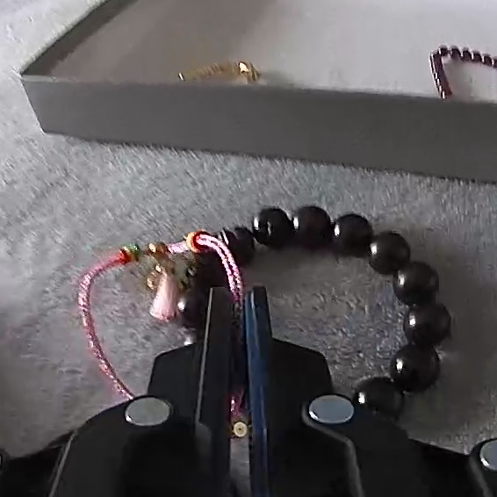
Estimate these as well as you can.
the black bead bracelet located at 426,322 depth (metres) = 0.146
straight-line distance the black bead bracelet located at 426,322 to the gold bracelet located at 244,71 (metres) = 0.167
